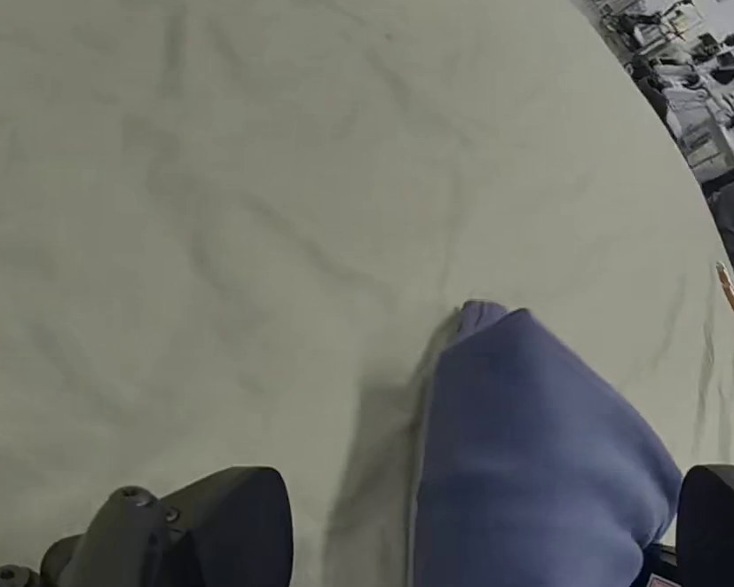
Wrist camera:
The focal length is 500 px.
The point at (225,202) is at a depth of 6.5 inches.
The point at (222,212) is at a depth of 6.4 inches.
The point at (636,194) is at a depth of 21.9 inches.
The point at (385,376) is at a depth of 7.2 inches.
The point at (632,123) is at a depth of 30.0 inches.
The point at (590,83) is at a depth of 25.2 inches.
